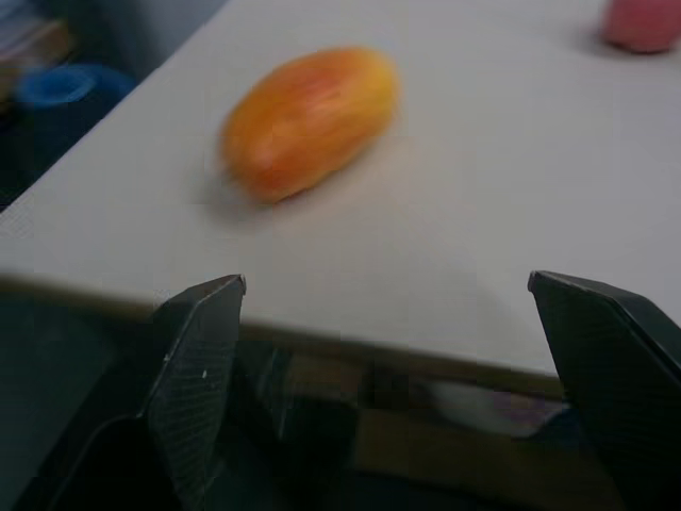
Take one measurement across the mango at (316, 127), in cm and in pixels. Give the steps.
Real size ≈ 5.8 cm
Edges: (277, 68), (342, 167)
Size in the image = √((342 − 277)² + (167 − 68)²) = 118 px
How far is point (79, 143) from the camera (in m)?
0.262
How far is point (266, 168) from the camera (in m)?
0.182
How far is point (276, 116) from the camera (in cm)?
18.3
